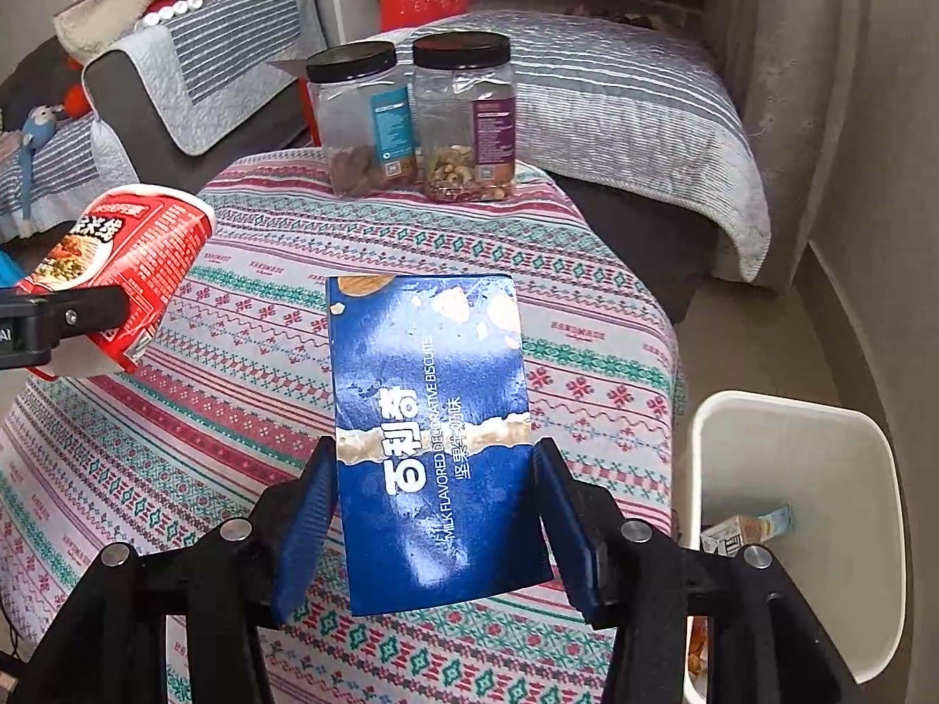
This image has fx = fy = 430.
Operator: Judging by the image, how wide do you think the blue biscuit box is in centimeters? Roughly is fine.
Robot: 5
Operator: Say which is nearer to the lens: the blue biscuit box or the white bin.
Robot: blue biscuit box
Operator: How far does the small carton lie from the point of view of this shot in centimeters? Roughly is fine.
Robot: 29
